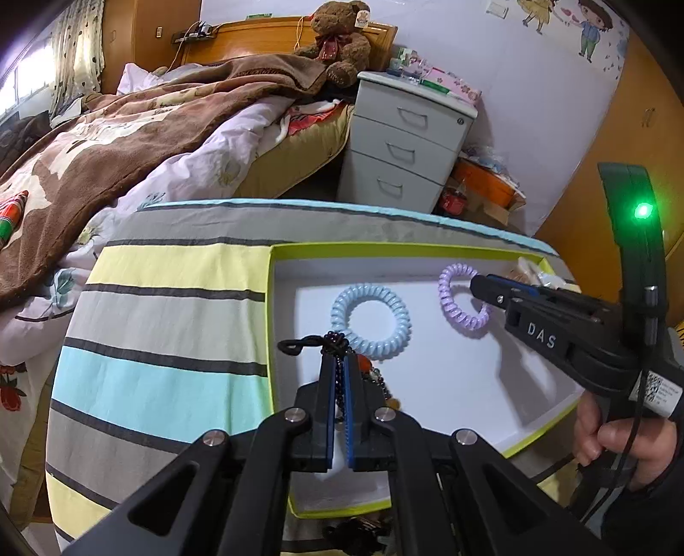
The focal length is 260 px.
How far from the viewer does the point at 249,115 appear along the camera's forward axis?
0.478 m

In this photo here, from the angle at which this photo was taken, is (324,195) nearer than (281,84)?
No

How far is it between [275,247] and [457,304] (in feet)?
0.475

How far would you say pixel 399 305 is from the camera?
0.178m

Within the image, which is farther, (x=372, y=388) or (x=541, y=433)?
(x=541, y=433)

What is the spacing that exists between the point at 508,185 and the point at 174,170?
3.877 ft

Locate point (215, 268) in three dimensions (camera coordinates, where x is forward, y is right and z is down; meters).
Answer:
(0.180, -0.091, -0.019)

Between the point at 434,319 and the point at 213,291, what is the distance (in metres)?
0.160

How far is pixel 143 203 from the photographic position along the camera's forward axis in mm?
297

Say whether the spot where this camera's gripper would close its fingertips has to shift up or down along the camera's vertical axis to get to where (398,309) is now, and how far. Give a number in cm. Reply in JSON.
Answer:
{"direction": "up", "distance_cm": 2.5}

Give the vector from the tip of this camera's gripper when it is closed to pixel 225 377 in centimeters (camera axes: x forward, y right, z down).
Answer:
(0.6, -6.5, 1.4)

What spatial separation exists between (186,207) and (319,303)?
169 millimetres

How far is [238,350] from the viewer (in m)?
0.148

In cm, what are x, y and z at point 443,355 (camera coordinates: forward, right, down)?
(16.8, 7.3, 4.2)

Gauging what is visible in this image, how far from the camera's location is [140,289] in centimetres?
15.8

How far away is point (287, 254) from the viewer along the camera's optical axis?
16.6 cm

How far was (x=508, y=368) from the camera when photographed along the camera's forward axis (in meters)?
0.170

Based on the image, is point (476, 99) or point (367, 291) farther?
point (476, 99)

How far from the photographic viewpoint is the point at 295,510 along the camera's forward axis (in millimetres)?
80

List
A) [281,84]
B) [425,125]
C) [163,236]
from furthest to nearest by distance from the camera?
[425,125] > [281,84] > [163,236]

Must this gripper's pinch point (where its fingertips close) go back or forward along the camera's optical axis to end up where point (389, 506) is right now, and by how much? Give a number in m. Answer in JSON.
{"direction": "back", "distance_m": 0.047}

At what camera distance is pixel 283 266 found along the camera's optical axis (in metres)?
0.170

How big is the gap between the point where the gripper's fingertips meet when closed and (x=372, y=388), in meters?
0.041

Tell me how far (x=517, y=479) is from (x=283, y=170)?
29.43 inches

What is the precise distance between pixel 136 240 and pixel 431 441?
0.846ft

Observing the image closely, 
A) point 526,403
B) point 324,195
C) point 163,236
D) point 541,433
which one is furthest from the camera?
point 324,195

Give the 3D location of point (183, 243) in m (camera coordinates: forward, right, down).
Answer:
(0.189, -0.129, -0.042)
